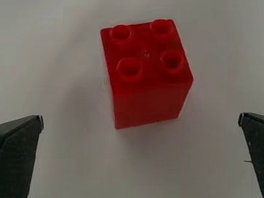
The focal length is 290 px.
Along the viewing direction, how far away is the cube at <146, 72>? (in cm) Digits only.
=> 11
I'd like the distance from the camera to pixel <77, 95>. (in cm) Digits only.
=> 14
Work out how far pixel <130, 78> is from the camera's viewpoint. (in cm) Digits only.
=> 11
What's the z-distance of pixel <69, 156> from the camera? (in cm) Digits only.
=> 13
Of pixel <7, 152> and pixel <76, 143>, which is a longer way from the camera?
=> pixel <76, 143>
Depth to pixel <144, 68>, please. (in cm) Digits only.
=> 11
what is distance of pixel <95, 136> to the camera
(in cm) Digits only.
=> 13
